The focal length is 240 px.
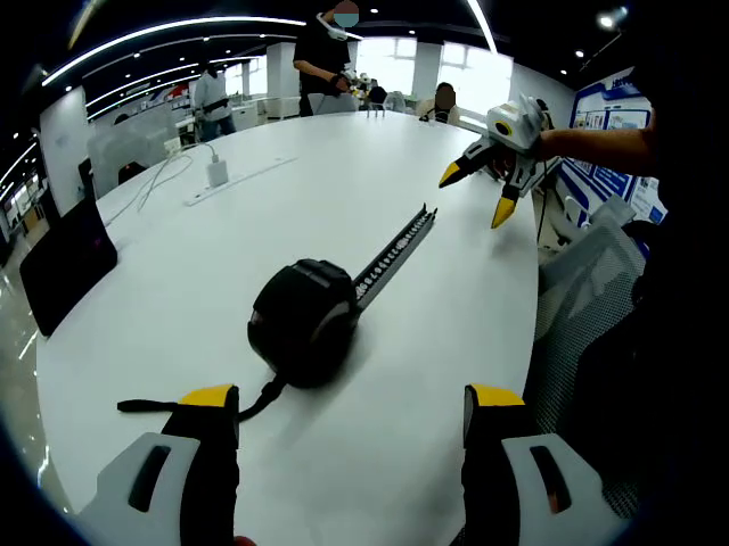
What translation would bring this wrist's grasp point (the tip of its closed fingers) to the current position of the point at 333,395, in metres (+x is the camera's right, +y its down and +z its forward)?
(-0.024, 0.037, 0.064)

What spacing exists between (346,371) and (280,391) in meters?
0.059

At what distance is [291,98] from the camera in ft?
13.706

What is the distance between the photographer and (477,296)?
266mm

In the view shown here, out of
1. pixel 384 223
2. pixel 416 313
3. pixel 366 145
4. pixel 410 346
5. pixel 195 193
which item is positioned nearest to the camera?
pixel 410 346

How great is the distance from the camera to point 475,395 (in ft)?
0.298

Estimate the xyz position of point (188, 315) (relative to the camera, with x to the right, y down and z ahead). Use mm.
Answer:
(-185, 41, 213)

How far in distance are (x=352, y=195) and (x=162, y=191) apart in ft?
1.637

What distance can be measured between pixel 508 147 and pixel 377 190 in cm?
25.7

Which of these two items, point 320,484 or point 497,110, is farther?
point 497,110

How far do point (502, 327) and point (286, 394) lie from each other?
9.24 inches

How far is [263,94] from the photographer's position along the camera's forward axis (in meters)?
4.434

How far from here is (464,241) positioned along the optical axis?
34.3cm

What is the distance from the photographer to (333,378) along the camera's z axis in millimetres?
190

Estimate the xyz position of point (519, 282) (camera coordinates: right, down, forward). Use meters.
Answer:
(0.232, 0.006, 0.291)

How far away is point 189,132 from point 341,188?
3332mm

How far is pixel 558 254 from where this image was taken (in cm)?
28.4

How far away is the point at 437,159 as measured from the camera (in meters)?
0.670

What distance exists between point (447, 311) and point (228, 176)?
1.631 feet

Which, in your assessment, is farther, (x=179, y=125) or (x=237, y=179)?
(x=179, y=125)

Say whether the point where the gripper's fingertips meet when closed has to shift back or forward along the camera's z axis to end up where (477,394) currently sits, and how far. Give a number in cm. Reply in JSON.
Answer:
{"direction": "back", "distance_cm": 2.4}

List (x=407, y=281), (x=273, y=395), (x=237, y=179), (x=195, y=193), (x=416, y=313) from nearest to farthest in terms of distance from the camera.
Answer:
(x=273, y=395) < (x=416, y=313) < (x=407, y=281) < (x=195, y=193) < (x=237, y=179)

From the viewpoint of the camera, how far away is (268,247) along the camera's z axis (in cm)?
29.9

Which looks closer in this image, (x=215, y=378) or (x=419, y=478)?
(x=419, y=478)

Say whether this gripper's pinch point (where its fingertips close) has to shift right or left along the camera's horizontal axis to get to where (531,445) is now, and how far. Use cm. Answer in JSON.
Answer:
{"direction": "right", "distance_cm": 5.3}

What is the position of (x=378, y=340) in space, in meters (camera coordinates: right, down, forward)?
(0.019, 0.058, 0.219)

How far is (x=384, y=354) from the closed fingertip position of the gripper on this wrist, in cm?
9.7
